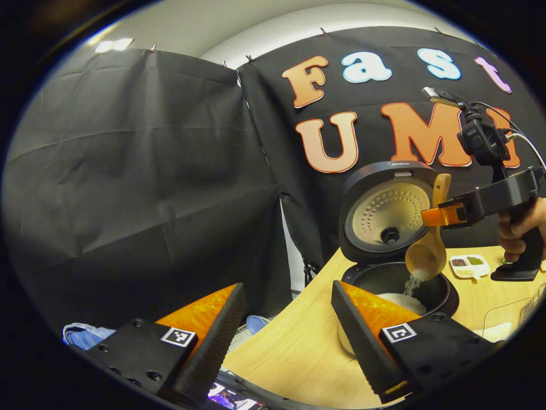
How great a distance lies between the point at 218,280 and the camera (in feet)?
2.396

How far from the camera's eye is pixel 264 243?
1.022 m

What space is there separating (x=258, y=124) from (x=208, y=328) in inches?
43.76

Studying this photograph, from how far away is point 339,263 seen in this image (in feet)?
2.214

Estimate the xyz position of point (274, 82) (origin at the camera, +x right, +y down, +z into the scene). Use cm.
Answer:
(0.0, -80.1, 88.6)

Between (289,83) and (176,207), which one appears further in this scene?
(289,83)

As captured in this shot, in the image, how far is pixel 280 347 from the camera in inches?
12.65

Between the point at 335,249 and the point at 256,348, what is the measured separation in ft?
2.604

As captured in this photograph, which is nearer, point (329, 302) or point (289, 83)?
point (329, 302)

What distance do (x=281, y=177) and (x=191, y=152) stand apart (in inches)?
20.98

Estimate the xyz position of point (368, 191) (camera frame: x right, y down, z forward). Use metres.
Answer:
(0.160, -0.025, 0.290)

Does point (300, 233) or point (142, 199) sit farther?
point (300, 233)

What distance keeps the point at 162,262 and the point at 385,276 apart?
0.654 m

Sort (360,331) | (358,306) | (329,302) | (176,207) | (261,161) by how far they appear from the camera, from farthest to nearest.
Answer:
1. (261,161)
2. (176,207)
3. (329,302)
4. (358,306)
5. (360,331)

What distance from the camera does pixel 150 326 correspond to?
2.38 inches

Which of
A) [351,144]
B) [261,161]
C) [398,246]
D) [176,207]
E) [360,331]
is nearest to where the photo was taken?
[360,331]

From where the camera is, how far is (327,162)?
85.7cm

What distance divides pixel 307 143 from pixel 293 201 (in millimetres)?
381

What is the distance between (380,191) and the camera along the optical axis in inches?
11.39

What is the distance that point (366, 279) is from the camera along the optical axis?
14.43 inches

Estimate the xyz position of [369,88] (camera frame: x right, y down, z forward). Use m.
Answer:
(0.400, -0.563, 0.583)

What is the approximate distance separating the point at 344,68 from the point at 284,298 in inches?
63.45

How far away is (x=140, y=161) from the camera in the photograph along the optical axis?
502 millimetres
